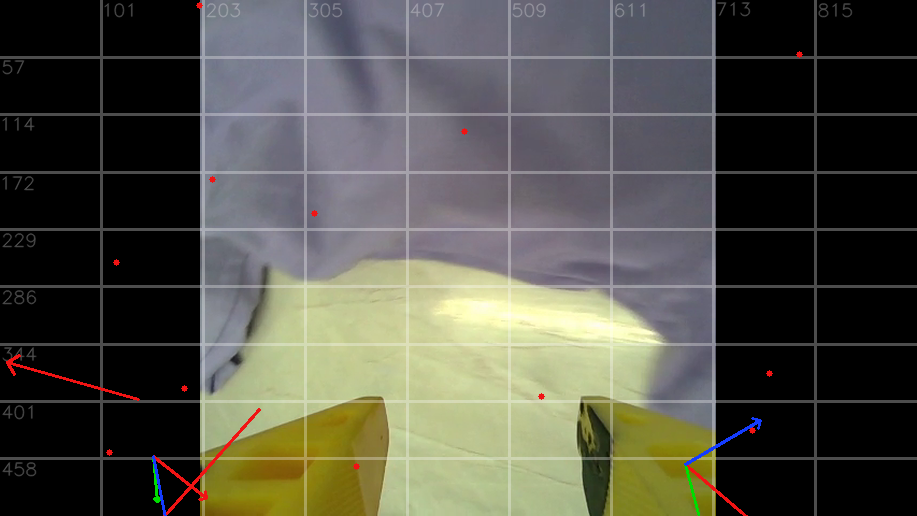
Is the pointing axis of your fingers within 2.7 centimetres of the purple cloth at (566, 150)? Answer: No
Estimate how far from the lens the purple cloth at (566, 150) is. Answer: I'd estimate 14.4 centimetres.
